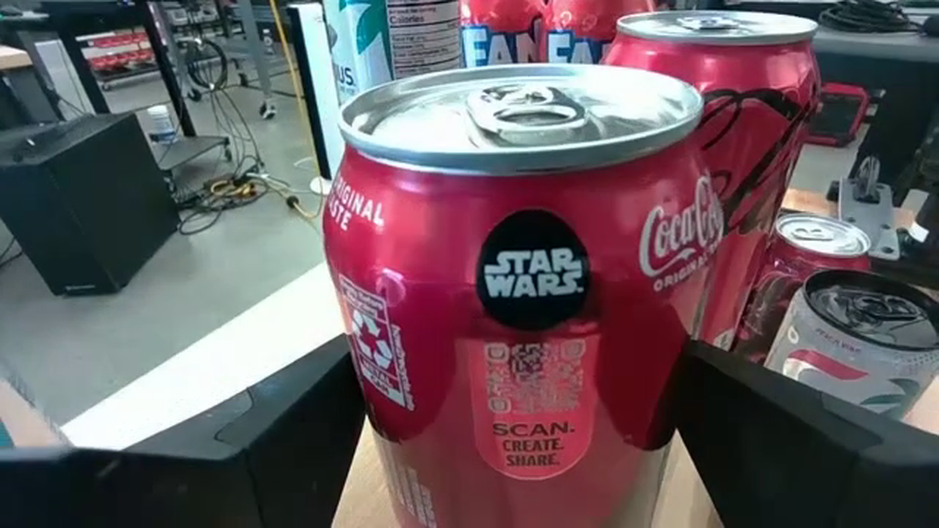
Prompt: Suppose the fingertips of the gripper sit at the origin. Along the camera axes, x right, y down, z forward, where is the lid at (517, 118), in cm?
Response: (-0.4, -4.1, -4.2)

